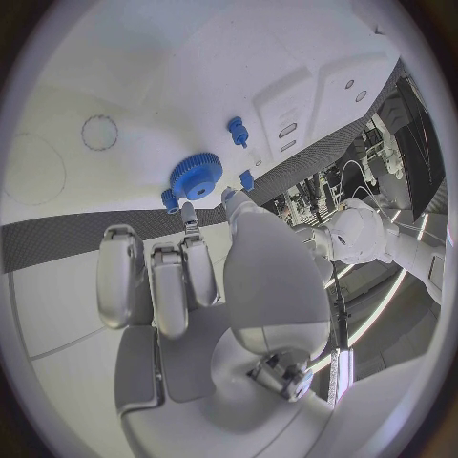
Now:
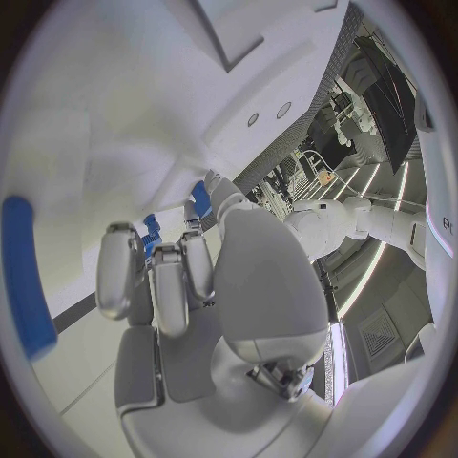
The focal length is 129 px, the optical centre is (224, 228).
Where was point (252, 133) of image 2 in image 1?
[337, 101]
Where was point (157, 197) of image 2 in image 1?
[264, 94]
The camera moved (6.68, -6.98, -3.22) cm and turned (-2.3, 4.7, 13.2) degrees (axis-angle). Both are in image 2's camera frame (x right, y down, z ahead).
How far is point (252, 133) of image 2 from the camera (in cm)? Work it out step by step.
Match in image 1: (337, 101)
Lens distortion: too large to triangulate
Depth ~ 12.6 cm
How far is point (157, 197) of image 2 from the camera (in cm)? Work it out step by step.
Match in image 1: (264, 94)
Lens distortion: too large to triangulate
Depth ~ 10.9 cm
